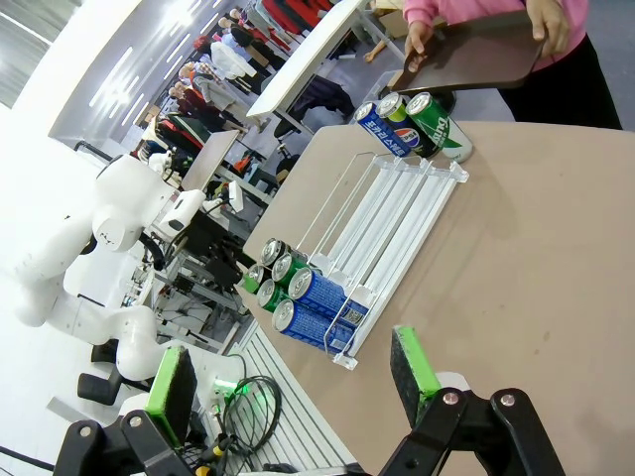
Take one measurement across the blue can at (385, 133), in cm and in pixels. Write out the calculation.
Real size ≈ 14.1 cm
Endpoints: (359, 107), (408, 155)
Size in pixels = sqrt((408 - 359)^2 + (155 - 107)^2) = 69 px
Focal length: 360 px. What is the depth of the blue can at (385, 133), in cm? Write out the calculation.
Distance from the camera = focal length * real size / size in pixels = 360 * 14.1 / 69 = 73.6 cm
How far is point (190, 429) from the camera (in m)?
1.062
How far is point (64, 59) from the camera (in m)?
3.260
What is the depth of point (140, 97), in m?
4.298
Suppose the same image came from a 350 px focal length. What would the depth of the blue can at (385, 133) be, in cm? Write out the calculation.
Distance from the camera = focal length * real size / size in pixels = 350 * 14.1 / 69 = 71.5 cm
